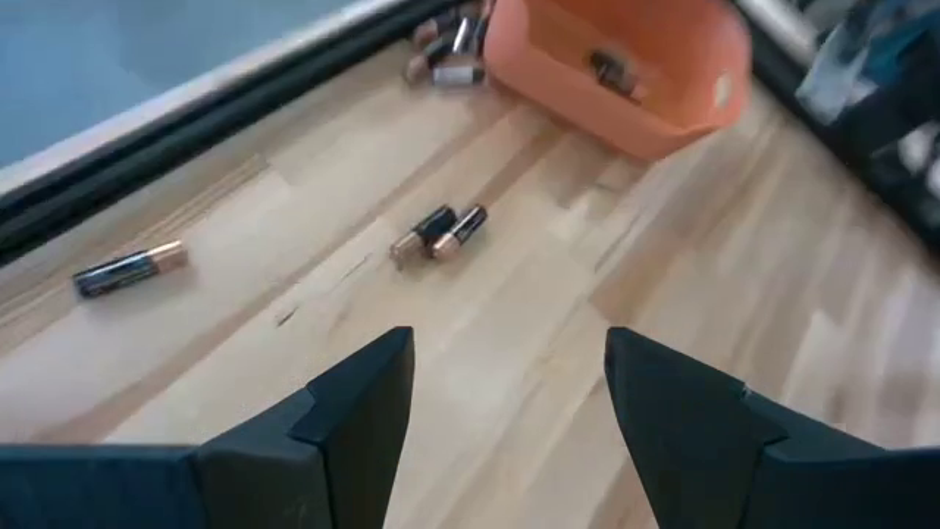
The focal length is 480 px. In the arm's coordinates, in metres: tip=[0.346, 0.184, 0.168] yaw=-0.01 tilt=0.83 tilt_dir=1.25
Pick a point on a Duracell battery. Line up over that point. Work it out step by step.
Duracell battery: at (149, 263)
Going straight down, the gripper lands at: (391, 432)
Offset right in the image ≈ -0.133 m
Offset up in the image ≈ 0.075 m
Image right, in the arm's axes = (cos(yaw), sin(yaw)) = (cos(-0.01), sin(-0.01)) = (1.000, -0.010)
Image up, in the arm's axes = (-sin(yaw), cos(yaw)) = (0.010, 1.000)
Move = offset right × image right + offset up × image up = -0.133 × (1.000, -0.010) + 0.075 × (0.010, 1.000) = (-0.132, 0.076) m
Goal = tip + move = (0.346, 0.184) + (-0.132, 0.076) = (0.214, 0.260) m
Length of the move = √((-0.132)² + 0.076²) = 0.152 m
Lined up already (within 0.02 m)? 0.152 ≥ 0.02, so no
